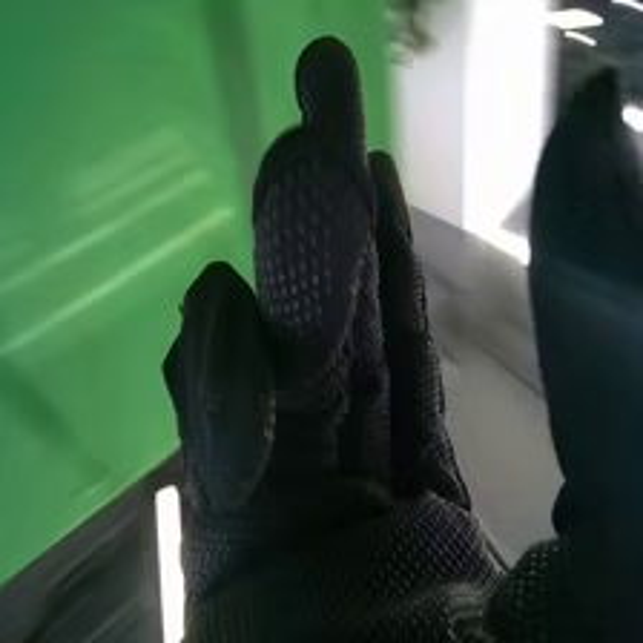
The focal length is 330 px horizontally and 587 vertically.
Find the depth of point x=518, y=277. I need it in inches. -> 112.1 in
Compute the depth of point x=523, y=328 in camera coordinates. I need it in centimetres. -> 287.3 cm
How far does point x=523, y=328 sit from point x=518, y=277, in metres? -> 0.267 m
